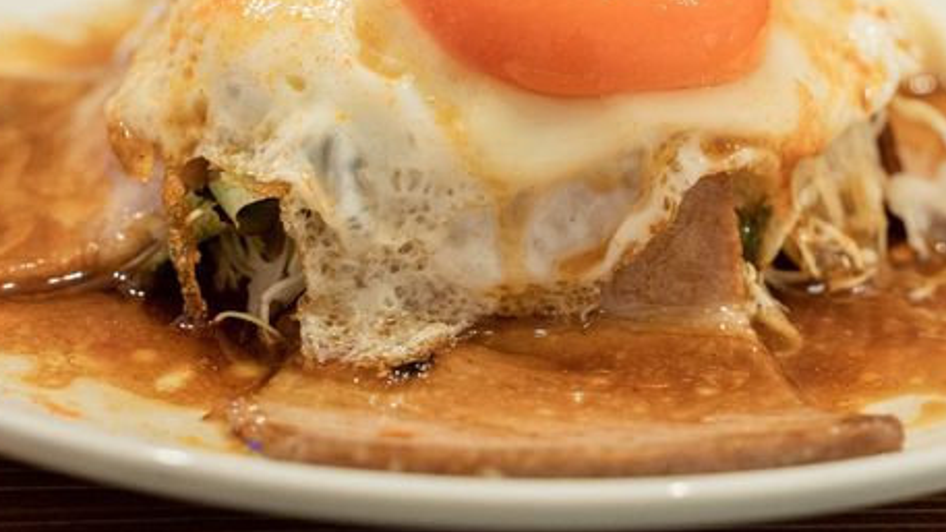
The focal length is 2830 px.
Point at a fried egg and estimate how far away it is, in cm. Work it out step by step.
Pixel: (489, 67)
Edges: (116, 92), (911, 48)
Size in pixels = sqrt((911 - 116)**2 + (92 - 48)**2) = 796 px
True size ~ 9.3 cm
Depth = focal length * true size / size in pixels = 2830 * 9.3 / 796 = 33.1 cm
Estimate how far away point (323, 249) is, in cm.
32.8
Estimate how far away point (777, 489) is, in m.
0.29
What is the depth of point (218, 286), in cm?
34.1
